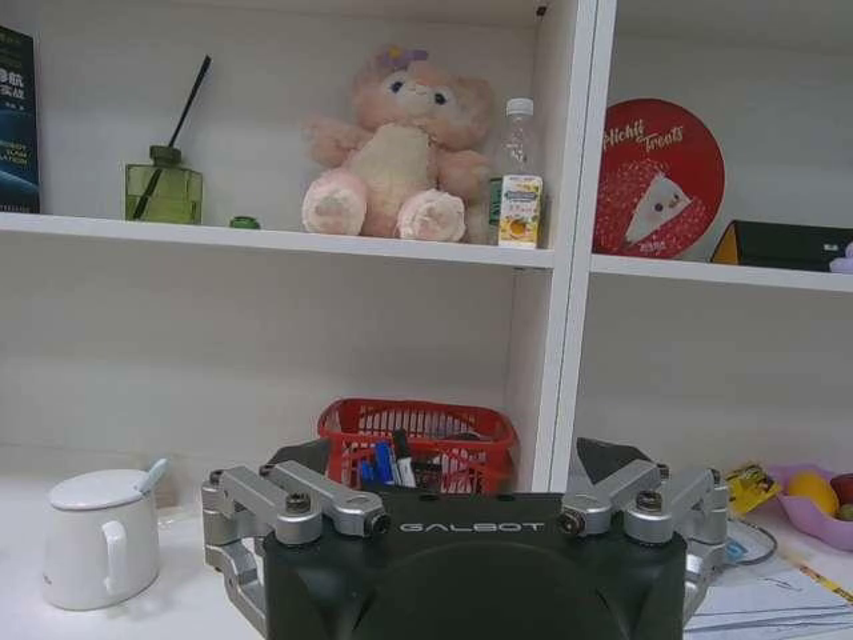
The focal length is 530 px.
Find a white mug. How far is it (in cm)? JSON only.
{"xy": [101, 552], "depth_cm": 44.9}
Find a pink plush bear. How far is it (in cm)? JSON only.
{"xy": [407, 172], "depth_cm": 63.8}
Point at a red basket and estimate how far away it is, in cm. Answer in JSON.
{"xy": [460, 446], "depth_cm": 61.0}
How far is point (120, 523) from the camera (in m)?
0.453
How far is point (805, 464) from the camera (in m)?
0.804
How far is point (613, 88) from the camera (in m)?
0.708
